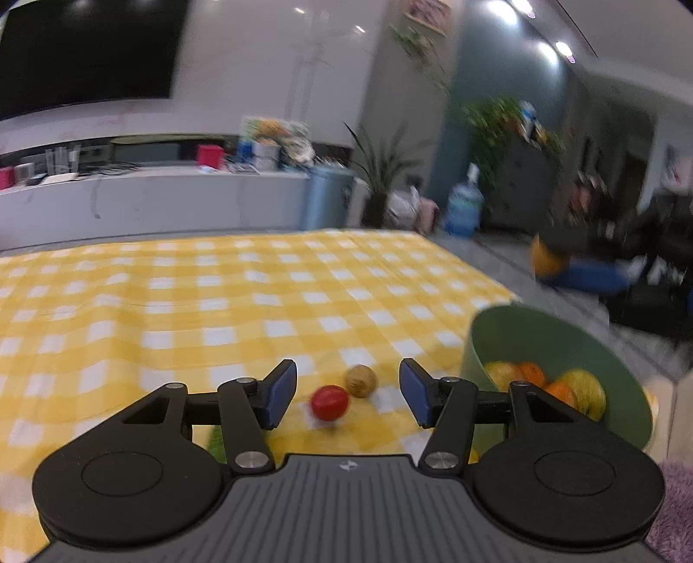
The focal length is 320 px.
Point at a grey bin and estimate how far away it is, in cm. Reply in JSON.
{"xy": [328, 199], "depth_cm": 157.7}
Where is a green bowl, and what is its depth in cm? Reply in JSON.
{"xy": [541, 341], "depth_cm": 29.5}
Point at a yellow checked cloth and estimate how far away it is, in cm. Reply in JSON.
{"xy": [216, 303], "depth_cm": 34.1}
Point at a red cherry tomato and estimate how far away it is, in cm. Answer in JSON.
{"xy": [328, 402], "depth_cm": 22.6}
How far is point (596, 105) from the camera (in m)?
3.067
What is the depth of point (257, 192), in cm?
158.7
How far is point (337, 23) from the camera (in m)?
1.487
